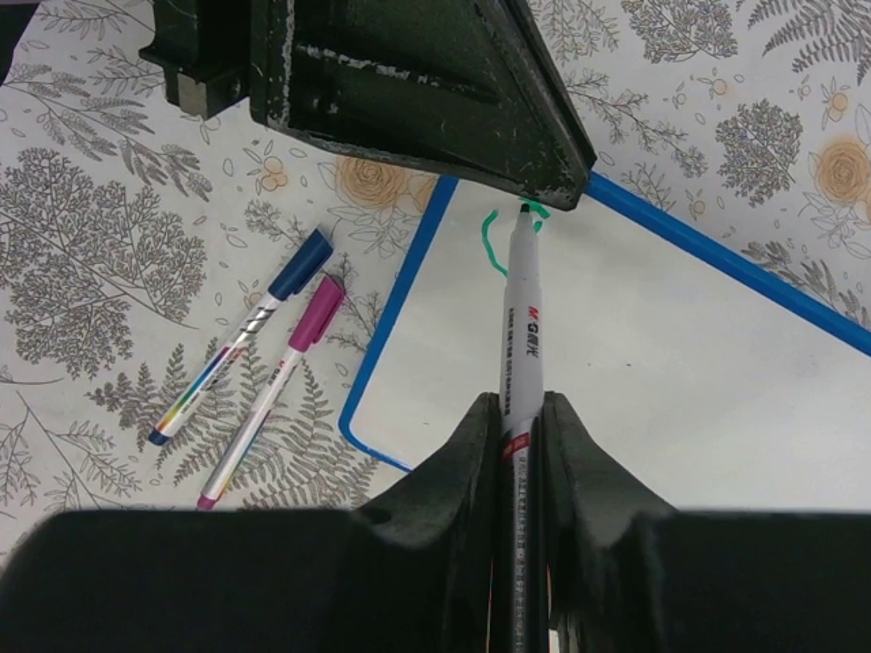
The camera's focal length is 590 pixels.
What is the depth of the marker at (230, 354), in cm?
30.9
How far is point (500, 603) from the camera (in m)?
0.10
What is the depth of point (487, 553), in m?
0.10
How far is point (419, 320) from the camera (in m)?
0.23
